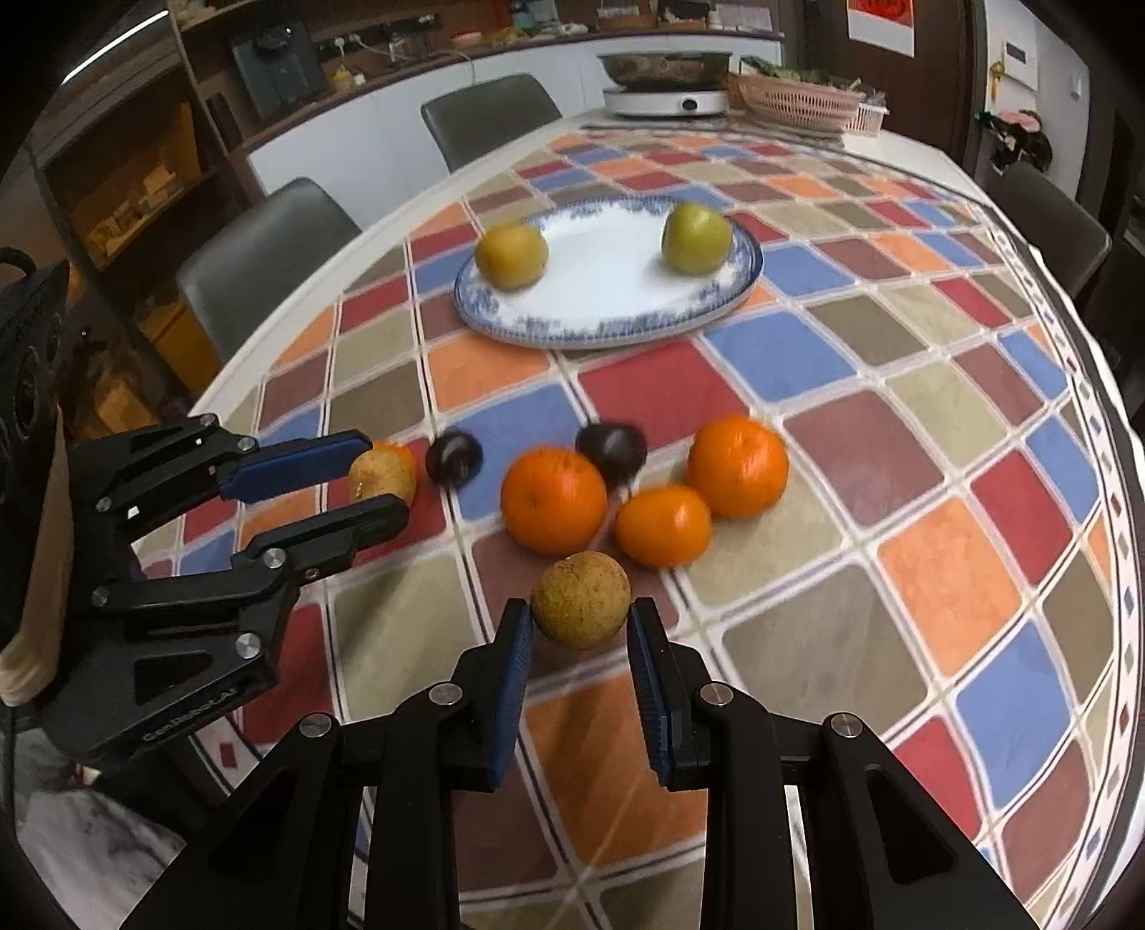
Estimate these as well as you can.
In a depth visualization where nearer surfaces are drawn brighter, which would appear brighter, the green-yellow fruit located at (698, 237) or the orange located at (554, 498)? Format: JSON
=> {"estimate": "the orange"}
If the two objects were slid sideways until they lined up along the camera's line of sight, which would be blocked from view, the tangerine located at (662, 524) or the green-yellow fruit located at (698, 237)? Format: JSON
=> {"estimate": "the green-yellow fruit"}
